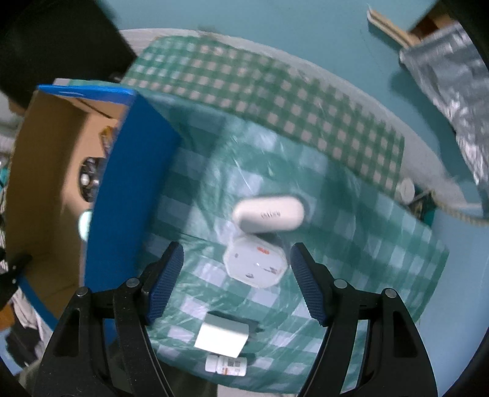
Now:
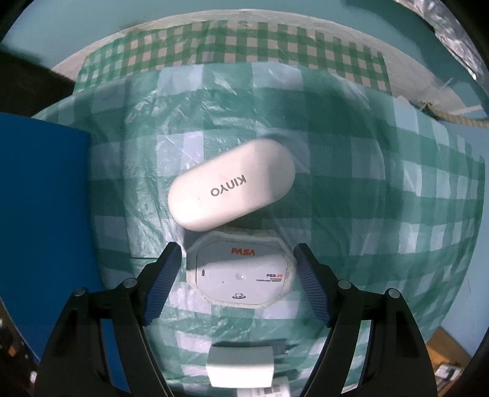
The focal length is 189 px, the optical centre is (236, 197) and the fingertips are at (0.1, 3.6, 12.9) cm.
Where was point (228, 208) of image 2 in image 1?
[266, 226]
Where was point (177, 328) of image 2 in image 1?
[188, 292]
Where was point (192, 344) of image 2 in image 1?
[192, 308]
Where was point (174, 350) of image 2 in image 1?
[173, 311]
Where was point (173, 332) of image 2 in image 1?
[184, 295]
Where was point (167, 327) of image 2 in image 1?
[180, 290]
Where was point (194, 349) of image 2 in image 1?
[191, 313]
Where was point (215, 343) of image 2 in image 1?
[210, 311]
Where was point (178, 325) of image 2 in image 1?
[191, 290]
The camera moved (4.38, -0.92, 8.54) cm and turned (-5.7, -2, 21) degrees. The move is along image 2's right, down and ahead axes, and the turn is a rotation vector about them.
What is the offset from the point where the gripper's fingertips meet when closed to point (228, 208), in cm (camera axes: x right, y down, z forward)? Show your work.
Match in image 1: (266, 226)
Lens distortion: small
Without the rotation = (266, 226) rotated by (5.7, 2, -21) degrees = (277, 194)
Shift in x = 277 − 228 = 49 px
Pixels from centre = 277 − 236 = 41 px
Depth = (focal length × move right − pixels from centre × move ahead) / shift = (189 × 4.38 − 41 × 8.54) / 49 = (827.82 − 350.14) / 49 = 477.68 / 49 = 9.7 cm
Right of the camera = (x − centre x) × depth / focal length = (228 − 236) × 9.7 / 189 = -0.4 cm
Down from the camera = (y − centre y) × depth / focal length = (208 − 197) × 9.7 / 189 = 0.6 cm
Offset = (right, down, depth) − fingertips = (-0.4, 0.6, 9.7) − (0.1, 3.6, 12.9) = (-0.5, -3.0, -3.2) cm
Between the fingers? no
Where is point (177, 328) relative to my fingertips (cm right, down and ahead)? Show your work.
Match in image 1: (188, 292)
Lens distortion: too large to triangulate
Depth ≈ 13.5 cm
Right of the camera ≈ -5.4 cm
Down from the camera ≈ 11.9 cm
Offset = (right, down, depth) − fingertips = (-5.4, 11.9, 13.5) − (0.1, 3.6, 12.9) = (-5.5, 8.3, 0.6) cm
Between the fingers? no
